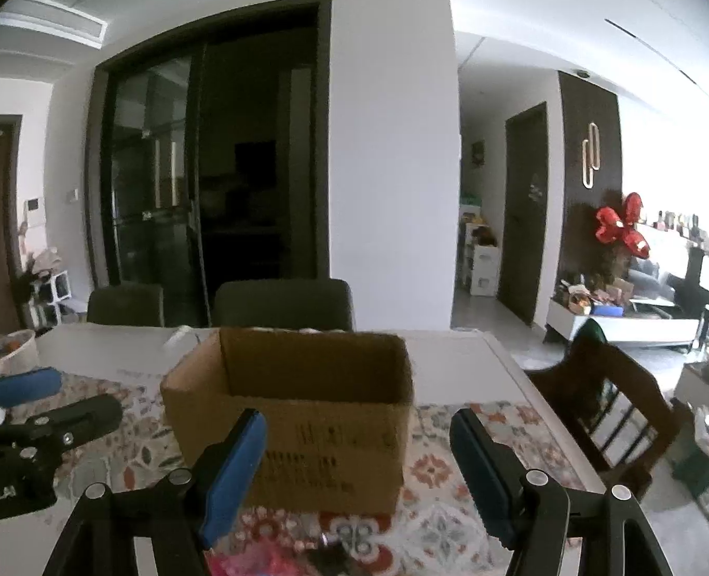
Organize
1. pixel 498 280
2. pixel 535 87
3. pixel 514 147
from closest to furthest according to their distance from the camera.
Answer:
1. pixel 535 87
2. pixel 514 147
3. pixel 498 280

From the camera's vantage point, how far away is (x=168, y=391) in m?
0.241

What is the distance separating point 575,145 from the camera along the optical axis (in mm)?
1905

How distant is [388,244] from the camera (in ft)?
4.806

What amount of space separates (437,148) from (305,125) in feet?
2.186

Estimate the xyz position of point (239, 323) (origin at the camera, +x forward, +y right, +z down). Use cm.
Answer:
(78.8, -29.9, 8.6)

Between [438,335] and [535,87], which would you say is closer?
[438,335]

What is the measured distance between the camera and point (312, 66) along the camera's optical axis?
1.402m

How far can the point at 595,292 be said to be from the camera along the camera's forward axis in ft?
6.457

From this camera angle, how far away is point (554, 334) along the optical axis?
221.1 cm

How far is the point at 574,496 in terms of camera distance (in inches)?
2.26

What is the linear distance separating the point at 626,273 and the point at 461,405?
266.2 centimetres

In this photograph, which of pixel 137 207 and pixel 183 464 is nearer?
pixel 183 464

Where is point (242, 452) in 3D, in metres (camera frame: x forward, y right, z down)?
(0.085, -0.035, 0.050)

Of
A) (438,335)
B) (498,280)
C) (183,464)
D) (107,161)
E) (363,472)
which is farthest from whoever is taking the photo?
(498,280)

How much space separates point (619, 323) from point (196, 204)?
299.7 cm

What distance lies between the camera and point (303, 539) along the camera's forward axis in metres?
0.236

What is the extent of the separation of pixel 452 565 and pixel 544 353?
2412 millimetres

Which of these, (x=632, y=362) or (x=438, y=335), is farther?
(x=438, y=335)

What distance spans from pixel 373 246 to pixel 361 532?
4.251 feet

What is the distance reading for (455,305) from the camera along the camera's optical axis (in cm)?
324.1

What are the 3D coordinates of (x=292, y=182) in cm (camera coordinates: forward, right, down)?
(157.1, -31.4, -54.9)

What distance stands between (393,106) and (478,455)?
4.946 feet
